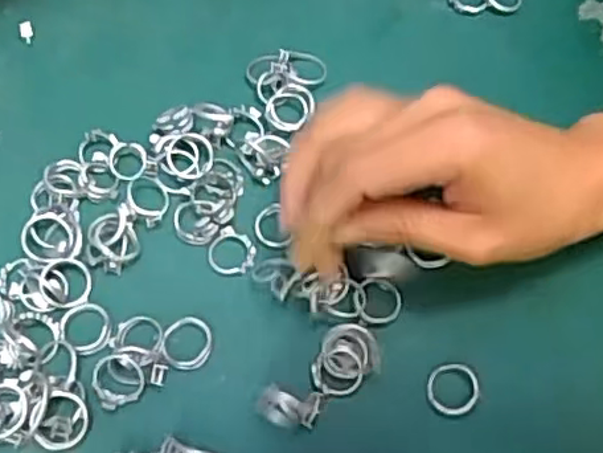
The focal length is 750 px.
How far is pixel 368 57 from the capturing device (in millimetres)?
389

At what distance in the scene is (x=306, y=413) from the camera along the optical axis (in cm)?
29.7

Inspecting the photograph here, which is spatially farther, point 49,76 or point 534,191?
point 49,76

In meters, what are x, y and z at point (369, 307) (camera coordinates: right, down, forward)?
(0.029, 0.035, 0.321)

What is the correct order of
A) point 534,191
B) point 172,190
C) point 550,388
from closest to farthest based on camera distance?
point 534,191 < point 550,388 < point 172,190

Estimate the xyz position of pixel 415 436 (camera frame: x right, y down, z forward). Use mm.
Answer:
(46, 84, 302)

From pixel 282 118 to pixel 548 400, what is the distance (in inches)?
6.99

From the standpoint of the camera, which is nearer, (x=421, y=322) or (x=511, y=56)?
(x=421, y=322)

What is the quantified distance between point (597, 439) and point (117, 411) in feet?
0.633

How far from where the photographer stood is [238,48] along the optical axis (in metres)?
0.385

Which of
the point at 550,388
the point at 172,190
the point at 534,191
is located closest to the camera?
the point at 534,191

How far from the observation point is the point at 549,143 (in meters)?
0.276

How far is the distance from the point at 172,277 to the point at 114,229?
3.5 cm

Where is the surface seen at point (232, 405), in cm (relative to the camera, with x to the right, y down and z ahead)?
(-2.8, 7.3, 30.8)

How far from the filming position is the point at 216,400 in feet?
1.014

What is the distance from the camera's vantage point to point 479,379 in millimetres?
309

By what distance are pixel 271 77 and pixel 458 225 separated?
0.141 metres

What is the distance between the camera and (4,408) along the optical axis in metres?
0.301

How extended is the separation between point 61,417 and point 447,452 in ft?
0.504

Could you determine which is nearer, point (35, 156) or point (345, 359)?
point (345, 359)

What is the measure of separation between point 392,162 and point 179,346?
0.126m

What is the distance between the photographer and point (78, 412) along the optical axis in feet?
0.989

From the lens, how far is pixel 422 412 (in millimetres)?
305
